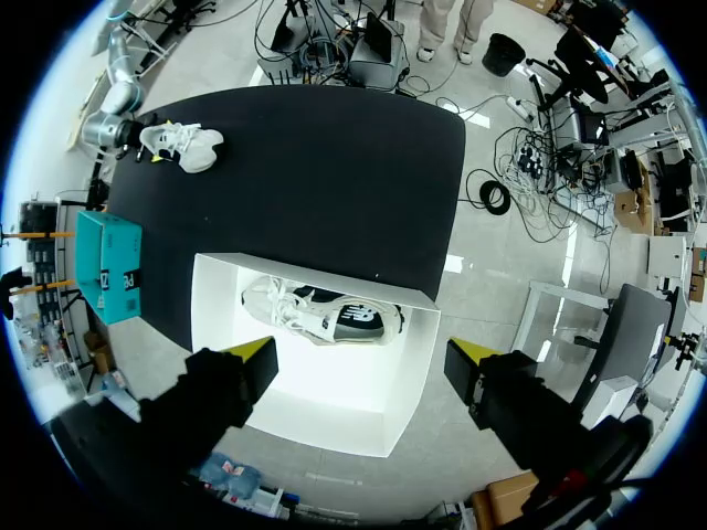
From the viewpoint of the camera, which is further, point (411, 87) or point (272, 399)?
point (411, 87)

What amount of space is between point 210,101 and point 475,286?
1424mm

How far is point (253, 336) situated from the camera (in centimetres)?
45.0

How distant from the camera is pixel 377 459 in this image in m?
1.299

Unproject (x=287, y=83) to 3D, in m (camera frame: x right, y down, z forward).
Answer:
(-0.409, -1.027, 1.017)

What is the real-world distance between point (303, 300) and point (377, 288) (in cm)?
11.8

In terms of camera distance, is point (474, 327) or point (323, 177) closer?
point (323, 177)

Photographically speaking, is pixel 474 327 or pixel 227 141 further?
pixel 474 327

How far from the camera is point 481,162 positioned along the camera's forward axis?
1.120 m

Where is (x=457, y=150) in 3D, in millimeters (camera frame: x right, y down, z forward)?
(201, -221, 403)

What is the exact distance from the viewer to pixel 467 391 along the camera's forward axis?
3.04 inches

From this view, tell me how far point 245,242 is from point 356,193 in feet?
0.805

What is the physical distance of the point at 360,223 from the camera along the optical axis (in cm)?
42.5

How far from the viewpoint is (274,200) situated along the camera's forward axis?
0.432m

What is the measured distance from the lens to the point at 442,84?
3.596ft

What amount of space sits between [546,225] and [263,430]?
65.82 inches

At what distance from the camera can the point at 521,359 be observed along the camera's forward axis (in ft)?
0.220
